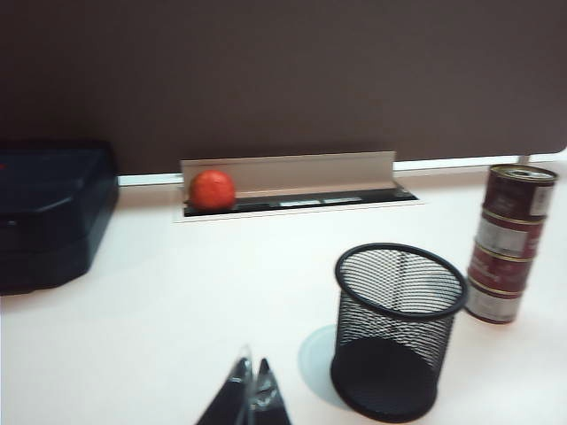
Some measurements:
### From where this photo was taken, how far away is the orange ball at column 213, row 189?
58.8 centimetres

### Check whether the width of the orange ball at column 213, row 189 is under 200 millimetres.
Yes

